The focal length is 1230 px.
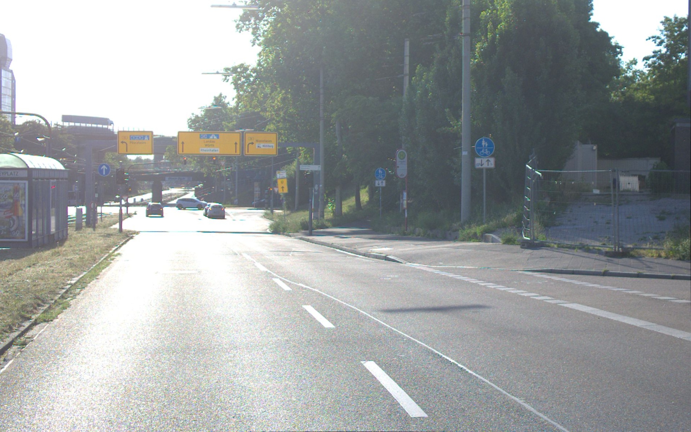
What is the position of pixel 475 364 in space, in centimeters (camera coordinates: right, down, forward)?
(119, 137, 1113)

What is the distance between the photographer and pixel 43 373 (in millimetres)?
10820

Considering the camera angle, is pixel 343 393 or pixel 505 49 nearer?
pixel 343 393

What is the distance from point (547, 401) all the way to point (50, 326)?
24.8ft

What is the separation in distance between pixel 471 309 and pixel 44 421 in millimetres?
8802

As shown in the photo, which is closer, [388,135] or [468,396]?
[468,396]

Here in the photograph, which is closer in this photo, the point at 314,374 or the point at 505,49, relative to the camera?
the point at 314,374

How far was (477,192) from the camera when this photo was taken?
142 feet

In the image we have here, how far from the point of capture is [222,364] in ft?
37.2

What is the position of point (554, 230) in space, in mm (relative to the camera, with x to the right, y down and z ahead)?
(5539, 507, 32342)

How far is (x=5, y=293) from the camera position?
18.7m

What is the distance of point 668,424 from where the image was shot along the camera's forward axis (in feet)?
26.7

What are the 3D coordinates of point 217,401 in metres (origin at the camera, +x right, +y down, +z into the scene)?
(-0.95, 1.42, 9.29)

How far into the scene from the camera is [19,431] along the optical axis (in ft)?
26.8

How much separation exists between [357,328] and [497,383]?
14.7 ft

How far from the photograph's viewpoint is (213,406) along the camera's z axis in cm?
906

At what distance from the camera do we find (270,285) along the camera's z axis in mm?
21217

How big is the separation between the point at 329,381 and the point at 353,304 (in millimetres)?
7198

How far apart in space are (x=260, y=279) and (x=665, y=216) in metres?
18.2

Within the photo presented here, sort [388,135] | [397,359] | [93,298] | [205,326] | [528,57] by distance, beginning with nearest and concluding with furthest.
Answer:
[397,359] < [205,326] < [93,298] < [528,57] < [388,135]

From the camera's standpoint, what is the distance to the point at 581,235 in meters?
33.2

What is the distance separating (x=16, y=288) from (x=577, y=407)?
12.4 meters

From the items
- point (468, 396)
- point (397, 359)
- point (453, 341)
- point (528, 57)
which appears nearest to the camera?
point (468, 396)
